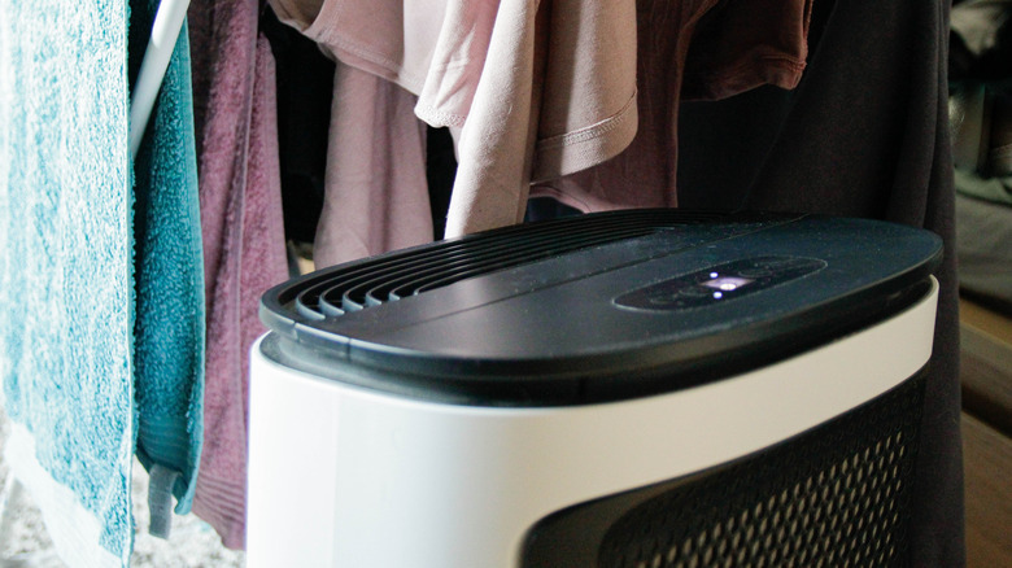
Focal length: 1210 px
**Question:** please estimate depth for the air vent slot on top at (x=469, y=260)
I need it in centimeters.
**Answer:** The air vent slot on top at (x=469, y=260) has a depth from the camera of 64.4cm.

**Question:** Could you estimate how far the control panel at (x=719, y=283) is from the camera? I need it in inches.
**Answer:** Looking through the camera, the control panel at (x=719, y=283) is about 23.2in away.

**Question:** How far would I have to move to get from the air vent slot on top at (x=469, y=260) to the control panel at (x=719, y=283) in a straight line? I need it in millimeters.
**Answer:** distance from the air vent slot on top at (x=469, y=260) to the control panel at (x=719, y=283) is roughly 136mm

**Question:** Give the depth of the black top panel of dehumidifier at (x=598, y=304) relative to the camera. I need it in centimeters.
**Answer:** The estimated depth of the black top panel of dehumidifier at (x=598, y=304) from the camera is 55.7cm.

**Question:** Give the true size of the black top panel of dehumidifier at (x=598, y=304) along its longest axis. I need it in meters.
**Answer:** Based on the photo, the length of the black top panel of dehumidifier at (x=598, y=304) is estimated at 0.312m.

